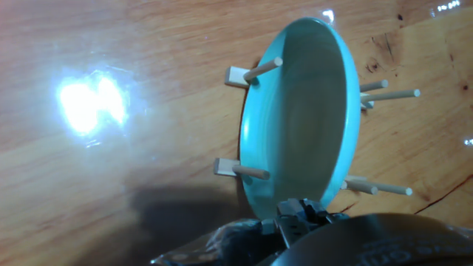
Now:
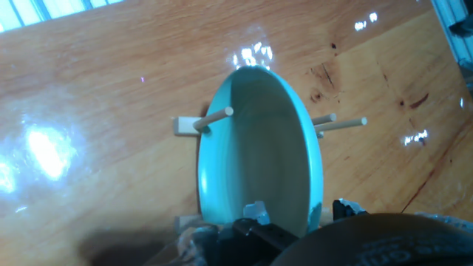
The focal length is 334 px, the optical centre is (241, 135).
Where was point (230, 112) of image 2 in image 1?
[280, 63]
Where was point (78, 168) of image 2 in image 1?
[137, 100]
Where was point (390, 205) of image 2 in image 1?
[432, 189]
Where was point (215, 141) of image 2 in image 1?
[262, 94]
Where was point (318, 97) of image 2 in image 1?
[374, 67]
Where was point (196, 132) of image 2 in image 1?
[246, 83]
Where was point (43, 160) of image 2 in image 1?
[109, 88]
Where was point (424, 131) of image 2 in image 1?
out of view
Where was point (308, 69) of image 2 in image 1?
[369, 37]
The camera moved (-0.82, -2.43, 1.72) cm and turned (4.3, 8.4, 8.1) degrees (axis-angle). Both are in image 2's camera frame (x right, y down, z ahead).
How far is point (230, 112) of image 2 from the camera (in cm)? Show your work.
Same point in image 1: (280, 63)
Lens distortion: small
Corrected for the turn = (280, 63) rotated by (-4.3, -8.4, -8.1) degrees = (222, 88)
Disparity in y = 88 - 112 = -24 px
Pixels from centre = 88 - 135 = -47 px
Depth = (focal length * move down - pixels from centre * move ahead) / disparity = (334 * (-2.43) - (-47) * 1.72) / (-24) = (-811.62 - (-80.84)) / (-24) = -730.78 / (-24) = 30.4 cm
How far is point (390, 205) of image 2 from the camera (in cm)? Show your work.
Same point in image 1: (432, 189)
Lens distortion: small
Corrected for the turn = (432, 189) rotated by (-4.3, -8.4, -8.1) degrees = (380, 188)
Disparity in y = 188 - 205 = -17 px
Pixels from centre = 188 - 135 = 53 px
Depth = (focal length * move down - pixels from centre * move ahead) / disparity = (334 * (-2.43) - 53 * 1.72) / (-17) = (-811.62 - 91.16) / (-17) = -902.78 / (-17) = 53.1 cm
